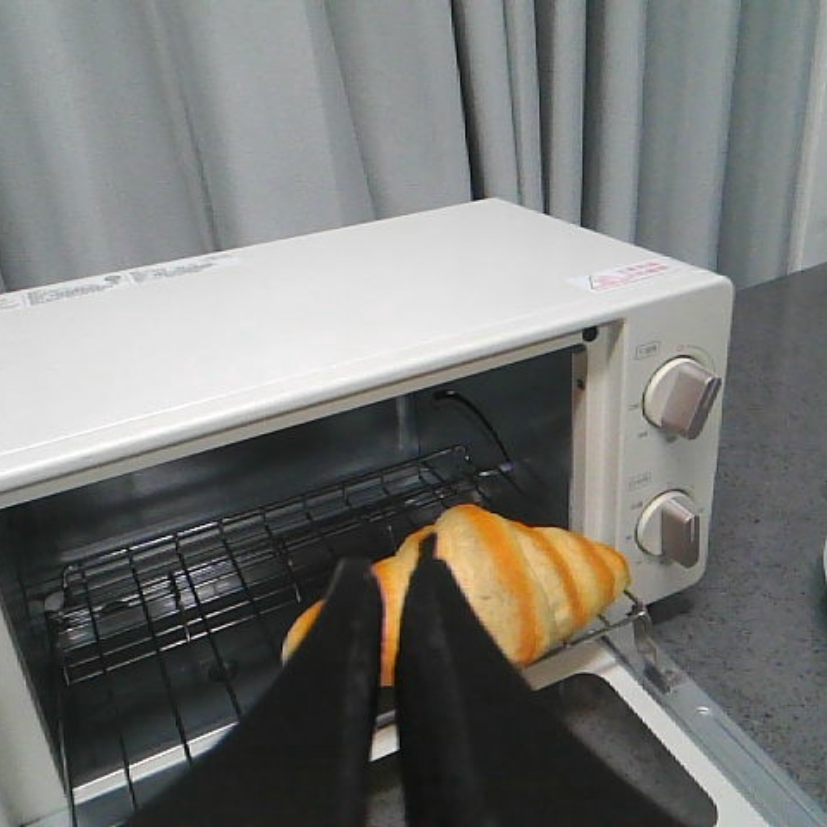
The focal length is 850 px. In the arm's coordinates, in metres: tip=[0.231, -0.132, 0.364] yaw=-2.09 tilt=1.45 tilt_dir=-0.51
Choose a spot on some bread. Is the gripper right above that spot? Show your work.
Bread: at (529, 579)
Going straight down, the gripper lands: below the image
Offset right in the image ≈ 0.050 m
Offset up in the image ≈ 0.177 m
Image right, in the arm's axes = (cos(yaw), sin(yaw)) = (cos(-2.09), sin(-2.09)) = (-0.496, -0.868)
Image up, in the arm's axes = (-sin(yaw), cos(yaw)) = (0.868, -0.496)
Move = offset right × image right + offset up × image up = 0.050 × (-0.496, -0.868) + 0.177 × (0.868, -0.496) = (0.129, -0.131) m
Target = tip + move = (0.231, -0.132) + (0.129, -0.131) = (0.360, -0.263) m
Length of the move = √(0.129² + (-0.131)²) = 0.184 m
Lined up (within 0.02 m)? 0.184 ≥ 0.02, so no
